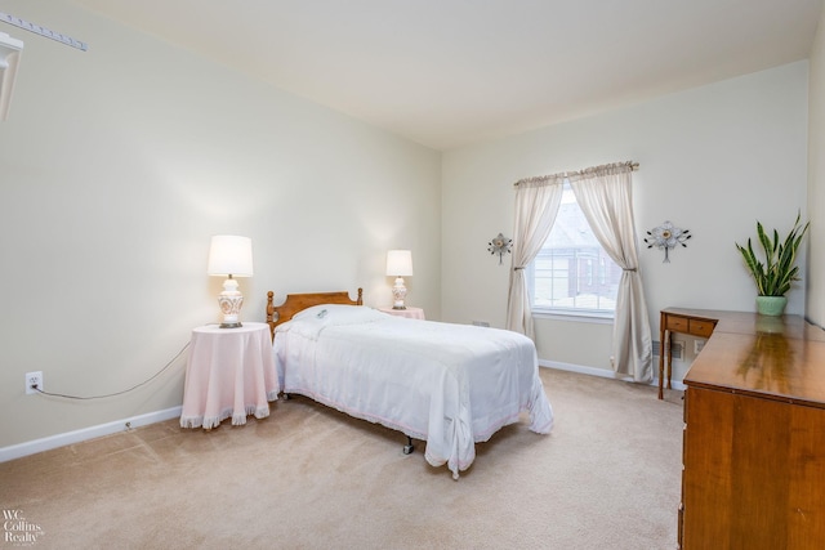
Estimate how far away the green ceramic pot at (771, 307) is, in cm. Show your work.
Edge pixels: (755, 303), (786, 304)
Physical size: about 22.2 cm
Apparent size = sqrt((786 - 755)^2 + (304 - 303)^2) = 31 px
Focal length: about 380 px
Depth = focal length * physical size / apparent size = 380 * 22.2 / 31 = 272.1 cm
